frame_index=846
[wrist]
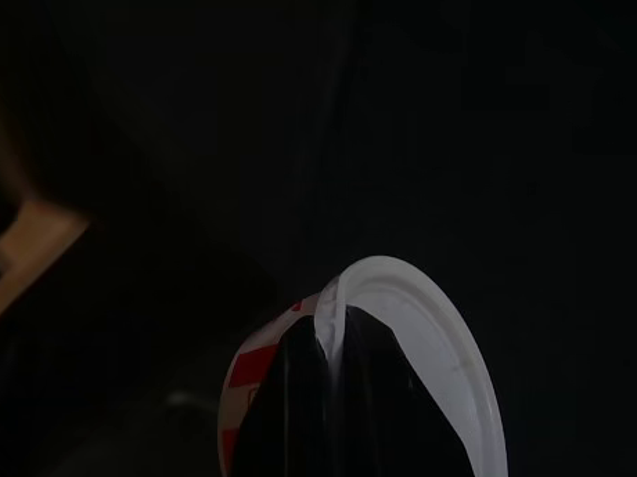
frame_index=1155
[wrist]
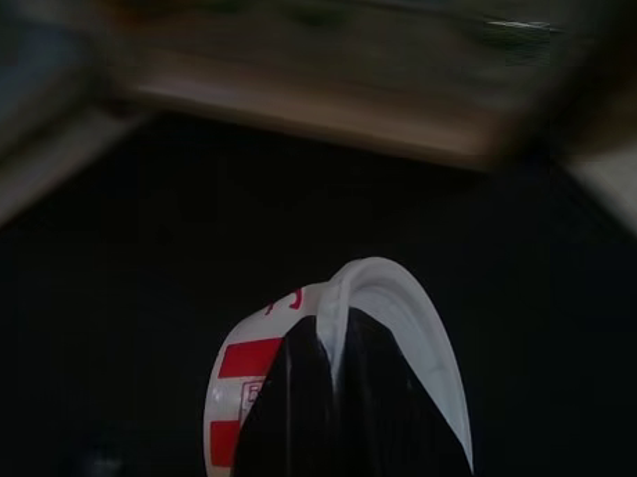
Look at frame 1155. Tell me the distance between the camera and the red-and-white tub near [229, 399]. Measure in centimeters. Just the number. 12.8
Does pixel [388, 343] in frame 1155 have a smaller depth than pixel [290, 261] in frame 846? Yes
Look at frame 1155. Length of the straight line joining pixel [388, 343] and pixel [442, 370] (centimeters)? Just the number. 7.8
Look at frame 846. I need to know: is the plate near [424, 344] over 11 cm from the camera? Yes
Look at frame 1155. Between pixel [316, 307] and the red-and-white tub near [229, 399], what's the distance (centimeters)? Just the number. 3.4
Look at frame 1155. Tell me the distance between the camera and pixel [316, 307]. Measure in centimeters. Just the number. 11.3
